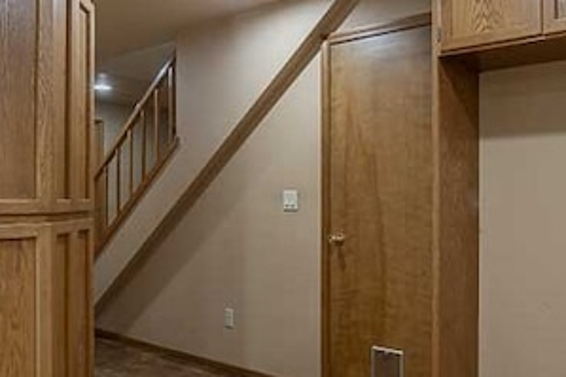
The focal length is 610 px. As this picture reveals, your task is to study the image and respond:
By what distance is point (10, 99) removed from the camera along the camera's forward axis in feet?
7.49

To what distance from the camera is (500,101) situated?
9.07 ft

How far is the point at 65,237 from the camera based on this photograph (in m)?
2.55

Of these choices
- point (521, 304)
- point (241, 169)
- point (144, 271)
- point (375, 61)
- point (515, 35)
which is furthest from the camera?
point (144, 271)

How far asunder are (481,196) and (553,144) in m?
0.40

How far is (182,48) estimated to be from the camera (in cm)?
444

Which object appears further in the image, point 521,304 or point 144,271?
point 144,271

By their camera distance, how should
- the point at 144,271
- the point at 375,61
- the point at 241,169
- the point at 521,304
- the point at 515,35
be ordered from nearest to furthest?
the point at 515,35, the point at 521,304, the point at 375,61, the point at 241,169, the point at 144,271

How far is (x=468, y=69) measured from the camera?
2721 millimetres

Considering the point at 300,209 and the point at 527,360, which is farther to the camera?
the point at 300,209

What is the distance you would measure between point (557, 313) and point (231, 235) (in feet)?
7.32

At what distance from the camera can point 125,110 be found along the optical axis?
8.10 meters

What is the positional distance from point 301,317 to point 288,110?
4.18 feet

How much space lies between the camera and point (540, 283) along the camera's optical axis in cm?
263

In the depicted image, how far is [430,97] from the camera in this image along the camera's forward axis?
10.2 feet

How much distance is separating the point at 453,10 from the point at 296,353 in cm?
224

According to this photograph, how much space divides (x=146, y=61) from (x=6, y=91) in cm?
362

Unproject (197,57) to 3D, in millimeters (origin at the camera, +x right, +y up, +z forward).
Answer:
(-568, 891, 4317)

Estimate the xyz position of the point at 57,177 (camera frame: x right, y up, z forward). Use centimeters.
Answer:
(-85, 4, 246)

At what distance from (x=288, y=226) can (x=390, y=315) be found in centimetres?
90

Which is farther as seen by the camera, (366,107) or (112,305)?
(112,305)

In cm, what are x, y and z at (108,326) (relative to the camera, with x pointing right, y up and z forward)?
(-143, -116, 527)

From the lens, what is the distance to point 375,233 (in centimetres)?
334
